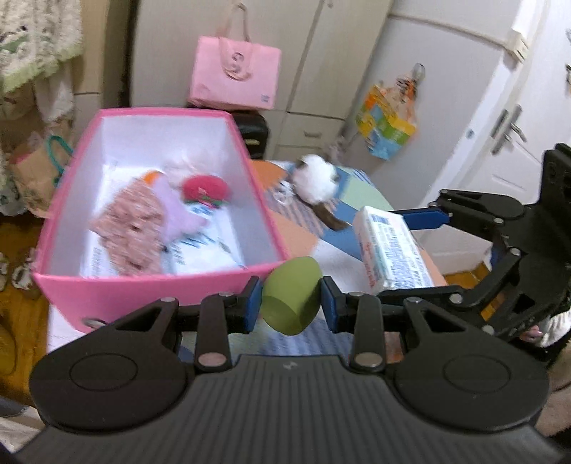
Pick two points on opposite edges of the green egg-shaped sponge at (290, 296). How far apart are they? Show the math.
Actual size ≈ 4.9 cm
Endpoints: (287, 335), (295, 257)
Size in pixels = sqrt((295 - 287)^2 + (335 - 257)^2) = 78 px
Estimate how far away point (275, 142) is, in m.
1.284
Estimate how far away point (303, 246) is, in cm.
37.8
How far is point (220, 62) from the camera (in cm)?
81.6
